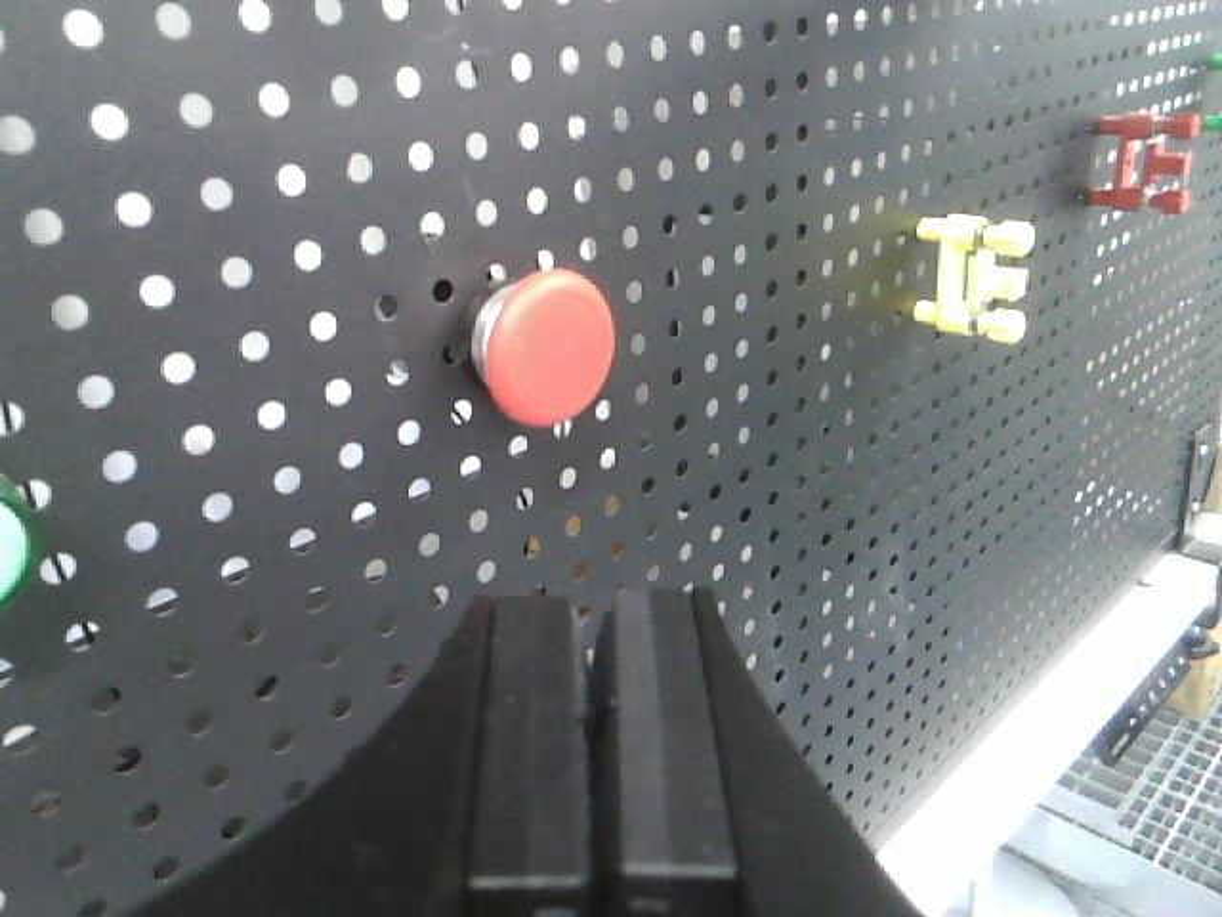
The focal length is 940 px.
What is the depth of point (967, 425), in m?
0.431
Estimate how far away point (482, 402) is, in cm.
24.7
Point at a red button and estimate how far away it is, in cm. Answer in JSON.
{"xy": [548, 344], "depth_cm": 22.7}
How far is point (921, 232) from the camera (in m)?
0.362
